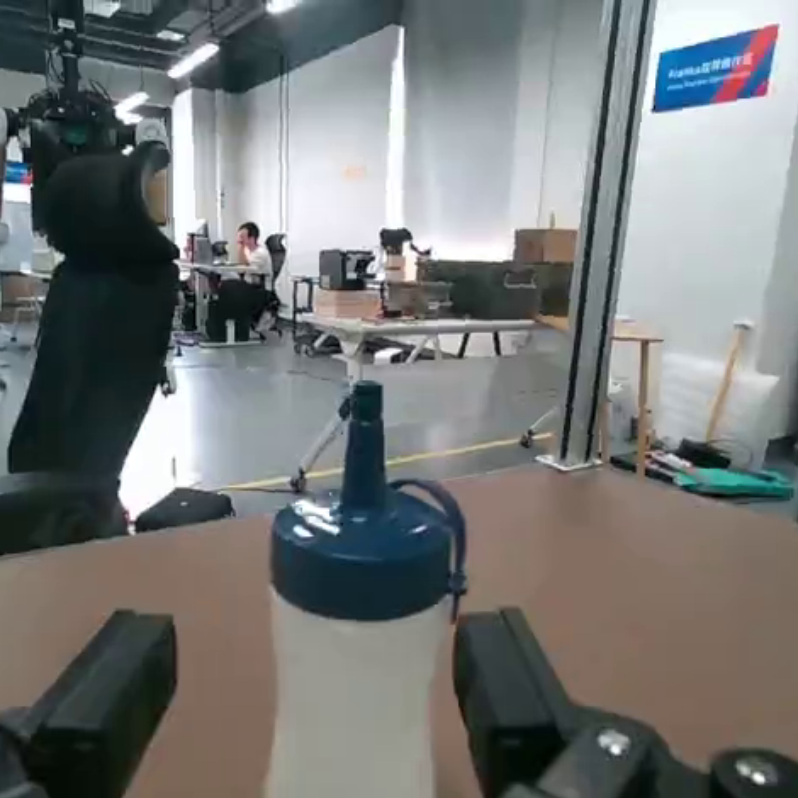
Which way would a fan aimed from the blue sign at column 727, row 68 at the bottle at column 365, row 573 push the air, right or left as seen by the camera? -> Left
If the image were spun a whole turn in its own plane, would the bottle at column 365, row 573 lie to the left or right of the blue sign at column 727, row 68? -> Left
